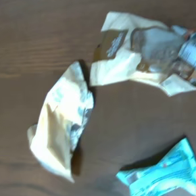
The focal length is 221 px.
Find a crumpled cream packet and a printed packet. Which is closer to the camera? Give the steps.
Crumpled cream packet: at (63, 124), depth ~ 40.9 cm
Printed packet: at (157, 50), depth ~ 36.5 cm
Comparison: 36.5 < 40.9
Closer to the camera: printed packet
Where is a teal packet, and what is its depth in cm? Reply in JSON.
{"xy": [164, 182], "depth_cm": 31.7}
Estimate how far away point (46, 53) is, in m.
0.476
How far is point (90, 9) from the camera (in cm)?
45.4
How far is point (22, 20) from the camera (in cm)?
51.2
